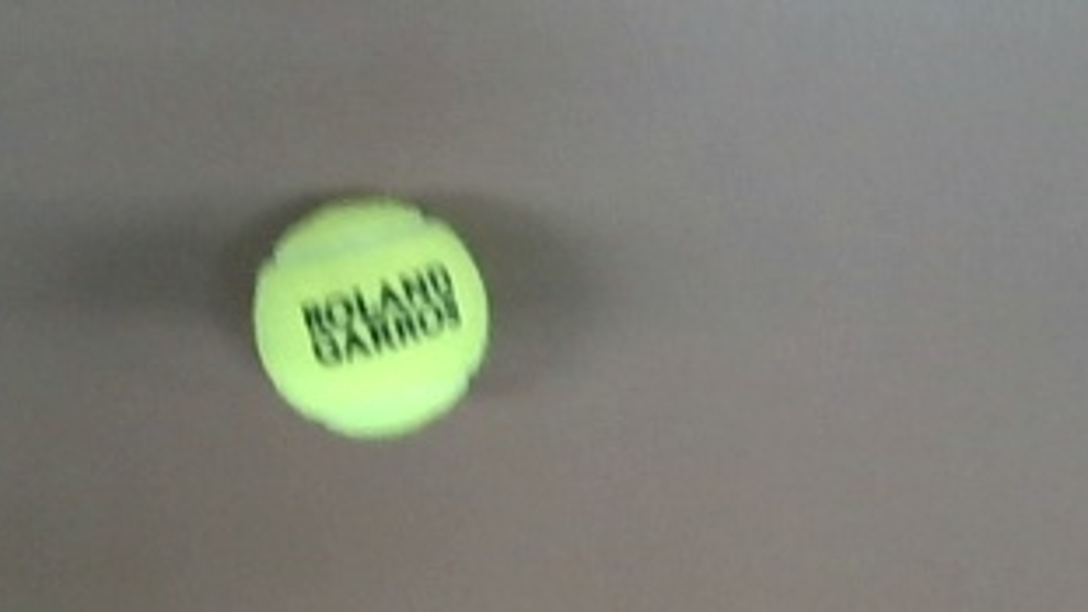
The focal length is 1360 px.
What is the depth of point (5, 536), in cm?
45.3
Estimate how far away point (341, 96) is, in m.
0.410
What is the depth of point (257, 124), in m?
0.412
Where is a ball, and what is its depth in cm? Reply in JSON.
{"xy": [369, 295], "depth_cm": 37.0}
